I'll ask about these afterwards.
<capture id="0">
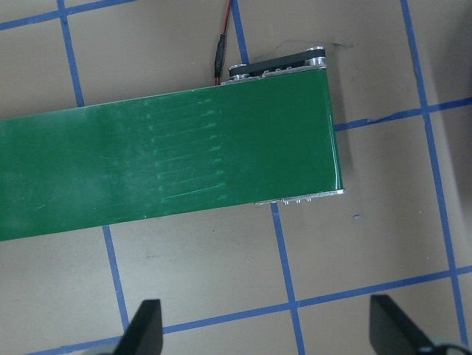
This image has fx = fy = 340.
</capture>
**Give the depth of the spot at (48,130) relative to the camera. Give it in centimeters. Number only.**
41.9

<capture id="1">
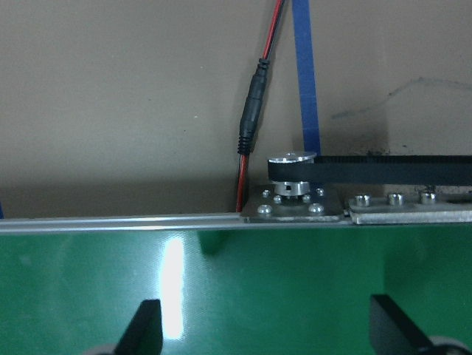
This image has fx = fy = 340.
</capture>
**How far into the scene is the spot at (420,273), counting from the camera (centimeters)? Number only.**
15.2

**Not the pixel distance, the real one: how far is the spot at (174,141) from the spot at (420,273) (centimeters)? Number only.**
16.2

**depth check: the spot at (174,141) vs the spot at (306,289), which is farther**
spot at (174,141)

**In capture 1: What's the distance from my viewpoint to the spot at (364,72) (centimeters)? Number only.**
20.4

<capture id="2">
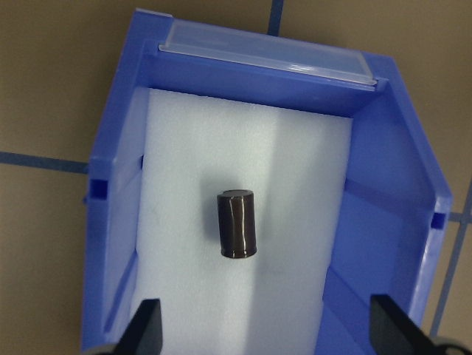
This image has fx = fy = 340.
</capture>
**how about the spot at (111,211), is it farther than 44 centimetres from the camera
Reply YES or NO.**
NO.

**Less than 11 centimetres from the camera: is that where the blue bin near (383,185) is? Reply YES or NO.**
NO.

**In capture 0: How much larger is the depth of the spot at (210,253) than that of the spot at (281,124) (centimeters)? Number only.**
7.5

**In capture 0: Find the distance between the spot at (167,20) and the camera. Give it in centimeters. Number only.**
48.1

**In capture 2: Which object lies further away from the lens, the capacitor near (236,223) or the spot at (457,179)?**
spot at (457,179)

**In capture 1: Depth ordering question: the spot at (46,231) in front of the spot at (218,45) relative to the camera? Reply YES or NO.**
YES.

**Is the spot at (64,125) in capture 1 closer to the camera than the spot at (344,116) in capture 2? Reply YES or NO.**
YES.

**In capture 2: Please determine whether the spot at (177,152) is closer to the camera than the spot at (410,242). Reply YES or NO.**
NO.

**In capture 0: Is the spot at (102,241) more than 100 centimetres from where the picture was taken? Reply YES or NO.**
NO.

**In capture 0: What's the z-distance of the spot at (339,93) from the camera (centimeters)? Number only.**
48.3

